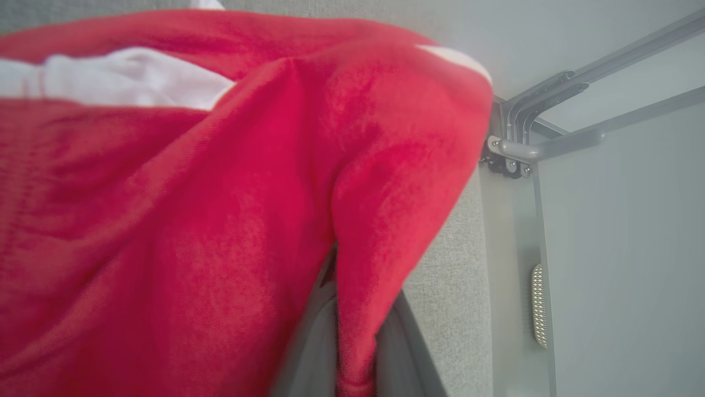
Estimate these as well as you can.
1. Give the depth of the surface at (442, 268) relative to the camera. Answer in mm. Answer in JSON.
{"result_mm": 182}
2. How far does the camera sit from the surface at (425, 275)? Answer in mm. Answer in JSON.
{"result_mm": 176}
